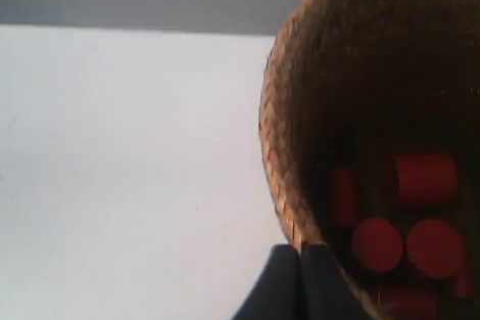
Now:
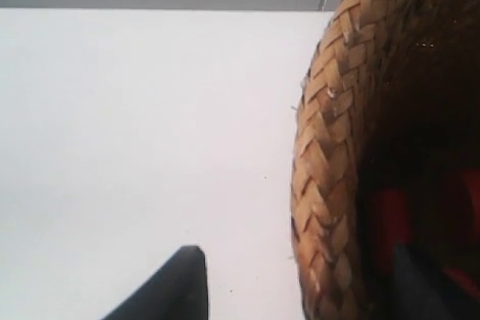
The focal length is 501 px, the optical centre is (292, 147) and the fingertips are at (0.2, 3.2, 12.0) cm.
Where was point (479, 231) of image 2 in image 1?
[403, 195]
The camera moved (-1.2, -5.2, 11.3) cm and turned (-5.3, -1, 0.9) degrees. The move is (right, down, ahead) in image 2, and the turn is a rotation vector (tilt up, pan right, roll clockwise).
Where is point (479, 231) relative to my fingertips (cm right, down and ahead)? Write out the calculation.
Same point in image 1: (403, 195)
Lens distortion: small
Without the rotation = (403, 195) rotated by (5.3, 1, -0.9) degrees = (412, 147)
Disparity in y = 147 − 231 = -84 px
Pixels from centre = 147 − 147 = 0 px
Depth = (focal length × move down − pixels from centre × move ahead) / disparity = (501 × (-5.2) − 0 × 11.3) / (-84) = (-2605.2 − 0) / (-84) = -2605.2 / (-84) = 31.0 cm
Right of the camera = (x − centre x) × depth / focal length = (479 − 292) × 31.0 / 501 = 11.6 cm
Down from the camera = (y − centre y) × depth / focal length = (231 − 147) × 31.0 / 501 = 5.2 cm
From the fingertips = (right, down, depth) − fingertips = (11.6, 5.2, 31.0) − (0.2, 3.2, 12.0) = (11.4, 2.0, 19.0) cm
Between the fingers? no
